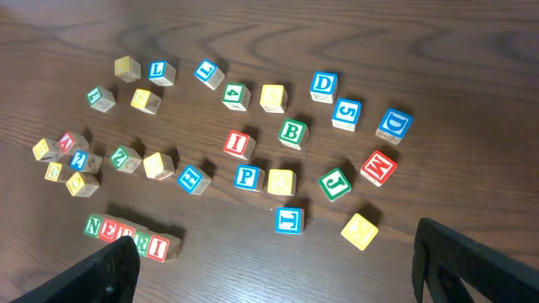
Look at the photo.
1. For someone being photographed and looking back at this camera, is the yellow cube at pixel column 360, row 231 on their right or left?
left
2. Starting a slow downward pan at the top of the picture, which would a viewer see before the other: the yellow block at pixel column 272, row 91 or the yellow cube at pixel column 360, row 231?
the yellow block
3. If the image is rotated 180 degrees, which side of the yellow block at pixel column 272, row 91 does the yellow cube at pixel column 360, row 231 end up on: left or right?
left
